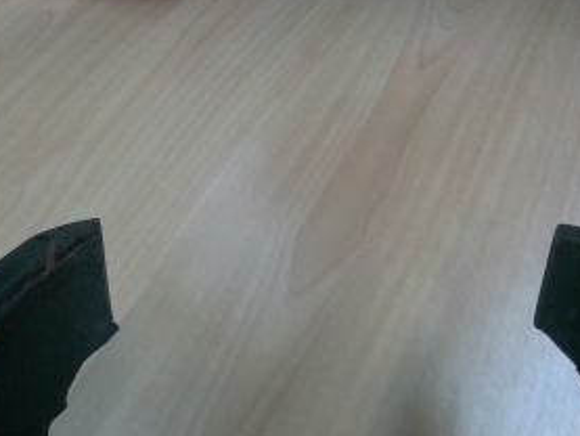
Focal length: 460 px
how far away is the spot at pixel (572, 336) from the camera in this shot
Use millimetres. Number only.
84

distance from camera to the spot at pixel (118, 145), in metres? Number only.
0.206

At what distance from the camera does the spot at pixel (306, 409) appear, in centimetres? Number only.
13.6

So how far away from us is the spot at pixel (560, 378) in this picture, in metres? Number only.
0.135

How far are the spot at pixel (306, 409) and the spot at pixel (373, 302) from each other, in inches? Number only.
1.6

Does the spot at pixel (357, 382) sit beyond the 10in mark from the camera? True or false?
false

